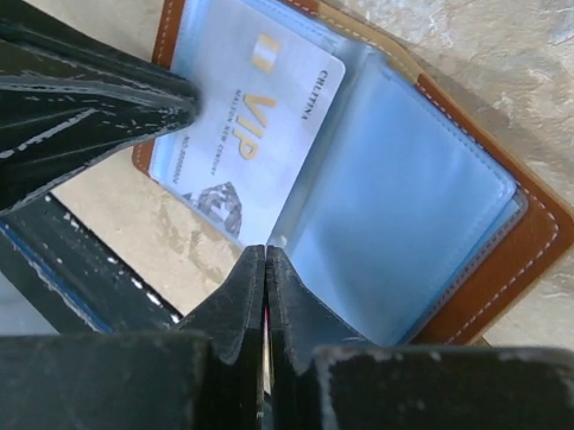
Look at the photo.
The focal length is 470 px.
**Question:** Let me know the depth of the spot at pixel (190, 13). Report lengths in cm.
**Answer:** The depth is 16 cm.

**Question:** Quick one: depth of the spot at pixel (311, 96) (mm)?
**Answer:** The depth is 145 mm.

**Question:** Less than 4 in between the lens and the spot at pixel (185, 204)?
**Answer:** No

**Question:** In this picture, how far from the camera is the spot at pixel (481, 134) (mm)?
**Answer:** It's 129 mm away.

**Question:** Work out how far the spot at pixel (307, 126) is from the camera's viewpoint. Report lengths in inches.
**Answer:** Estimated at 6 in.

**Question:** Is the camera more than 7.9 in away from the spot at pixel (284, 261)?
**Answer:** No

